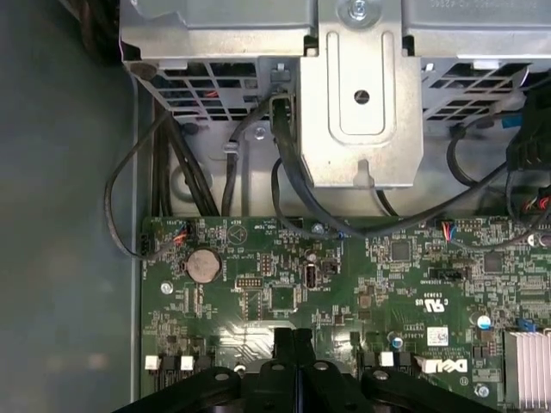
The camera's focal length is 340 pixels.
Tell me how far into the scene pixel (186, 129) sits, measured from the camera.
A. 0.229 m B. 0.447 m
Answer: A. 0.229 m
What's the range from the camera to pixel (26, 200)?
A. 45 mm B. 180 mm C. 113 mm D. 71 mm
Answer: C. 113 mm
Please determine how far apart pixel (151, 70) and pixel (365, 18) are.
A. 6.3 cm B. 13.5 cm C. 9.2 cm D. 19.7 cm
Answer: C. 9.2 cm
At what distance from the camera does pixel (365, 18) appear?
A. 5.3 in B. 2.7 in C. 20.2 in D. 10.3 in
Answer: A. 5.3 in
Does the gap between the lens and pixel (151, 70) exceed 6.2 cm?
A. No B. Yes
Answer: B. Yes
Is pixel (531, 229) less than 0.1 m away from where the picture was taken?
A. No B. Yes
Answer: A. No
